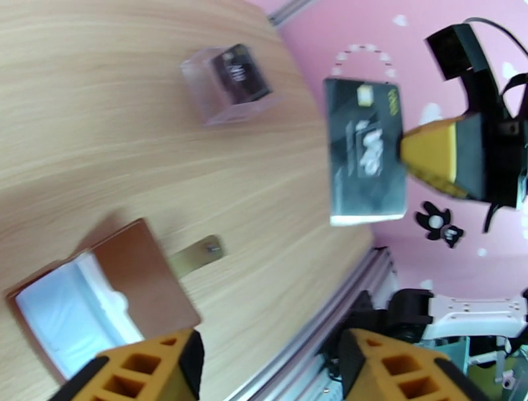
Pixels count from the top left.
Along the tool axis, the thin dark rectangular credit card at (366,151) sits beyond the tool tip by 9.3 centimetres.
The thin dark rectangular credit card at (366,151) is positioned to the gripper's right.
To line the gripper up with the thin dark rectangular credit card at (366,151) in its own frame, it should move 5.7 centimetres to the right and 4.2 centimetres up.
